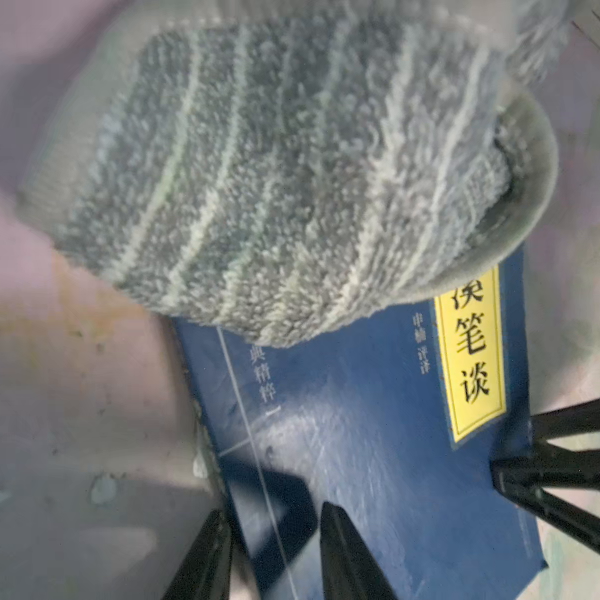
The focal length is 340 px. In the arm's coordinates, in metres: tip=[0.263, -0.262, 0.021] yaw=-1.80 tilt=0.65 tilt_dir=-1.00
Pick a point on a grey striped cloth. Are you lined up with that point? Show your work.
Grey striped cloth: pixel (289, 169)
Where the gripper would land, going straight down: (277, 511)
Gap right in the image ≈ -0.017 m (measured parallel to the ground, though from here the point appears right of the landing spot)
Gap up in the image ≈ 0.074 m
Image right, in the arm's axes = (cos(yaw), sin(yaw)) = (cos(-1.80), sin(-1.80)) = (-0.227, -0.974)
Image up, in the arm's axes = (-sin(yaw), cos(yaw)) = (0.974, -0.227)
Move = gap right * image right + gap up * image up = -0.017 * (-0.227, -0.974) + 0.074 * (0.974, -0.227) = (0.076, 0.000) m
New position = tip + move = (0.263, -0.262) + (0.076, 0.000) = (0.339, -0.262) m
Length of the move = sqrt(0.076^2 + 0.000^2) = 0.076 m
Lined up (within 0.02 m)? 0.076 >= 0.02, so no
